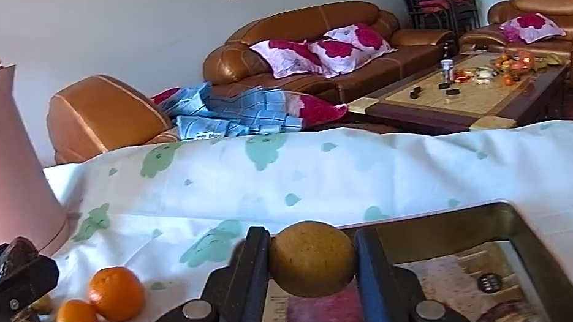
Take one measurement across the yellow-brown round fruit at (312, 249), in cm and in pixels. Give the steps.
True span ≈ 2.4 cm
Edges: (312, 221), (312, 297)
Span in pixels = 297 - 221 = 76 px
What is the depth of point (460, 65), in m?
2.01
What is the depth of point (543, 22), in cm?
275.5
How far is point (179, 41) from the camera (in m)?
2.58
